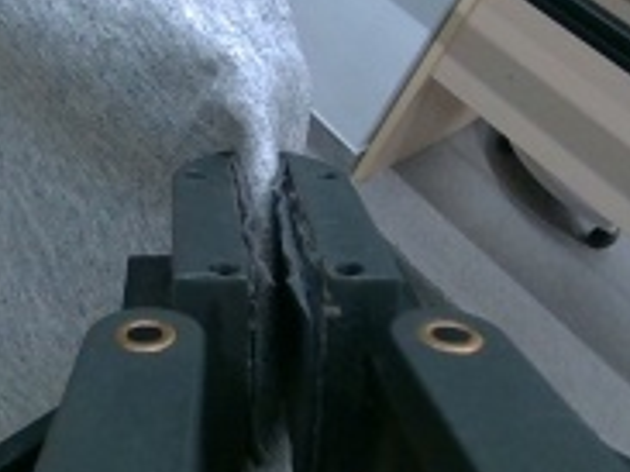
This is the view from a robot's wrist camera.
quick check: pixel (507, 101) or pixel (222, 5) closer to cam?
pixel (222, 5)
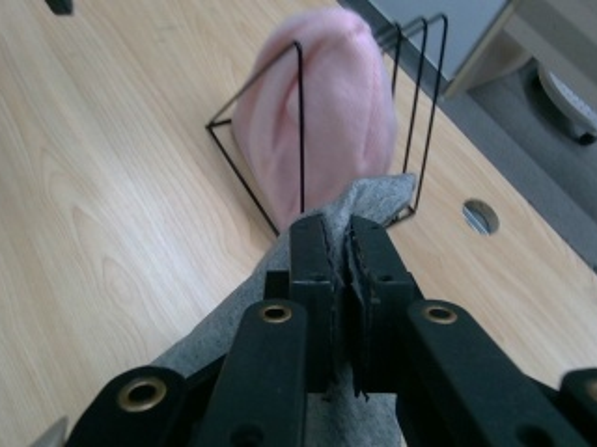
quick check: pixel (478, 250) or pixel (34, 136) closer to cam?
pixel (34, 136)
